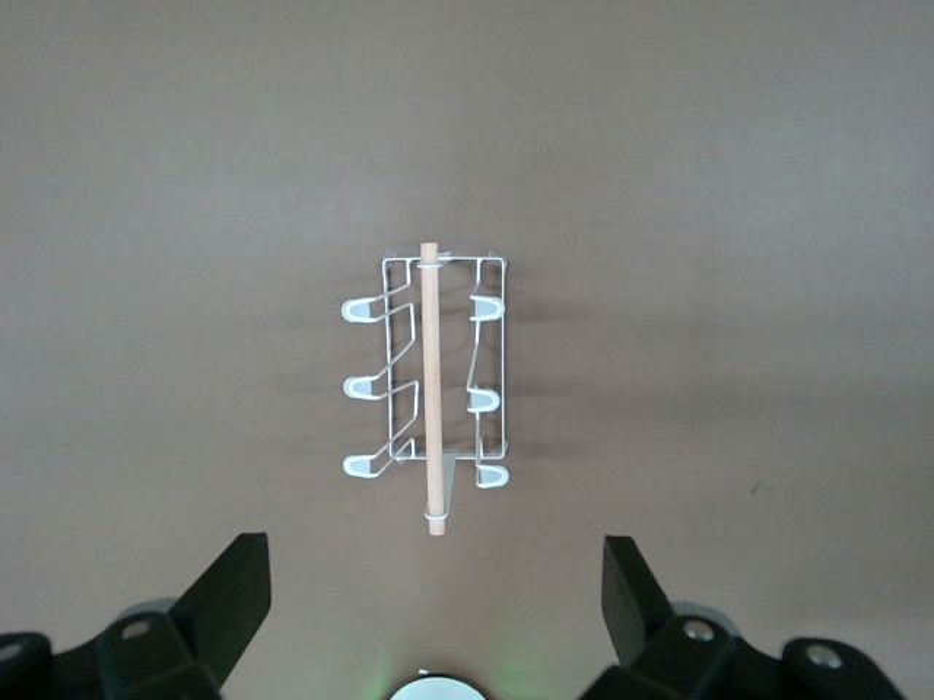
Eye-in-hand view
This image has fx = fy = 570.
How far is the wooden rod beyond where the jaws currently end, along the gripper axis? Round it.
0.29 m along the approach axis.
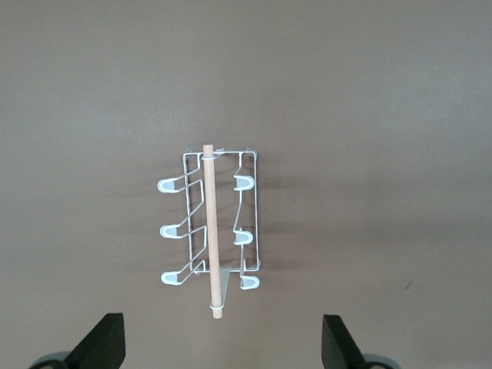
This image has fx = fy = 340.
How far is the wooden rod beyond where the jaws currently end, along the gripper axis? Round it.
0.29 m along the approach axis.
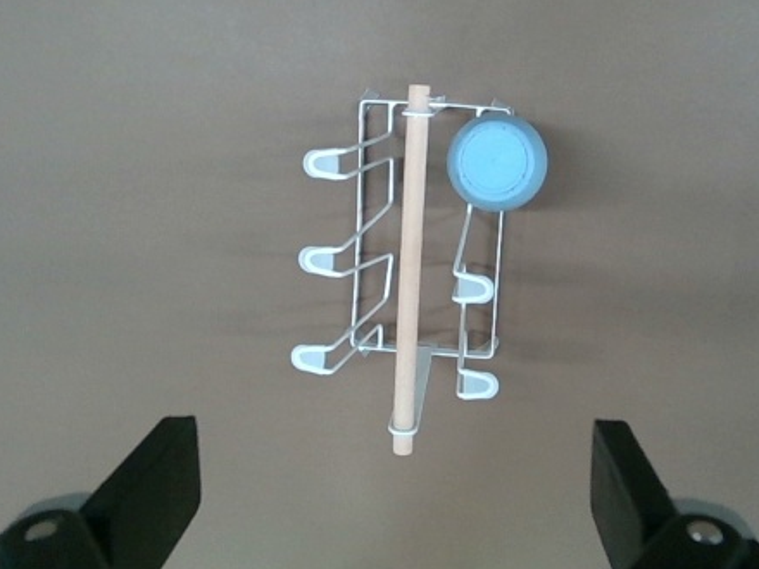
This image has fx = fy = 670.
How far is the wooden rod beyond where the jaws currently end, along the gripper axis? Round it.
0.26 m along the approach axis.
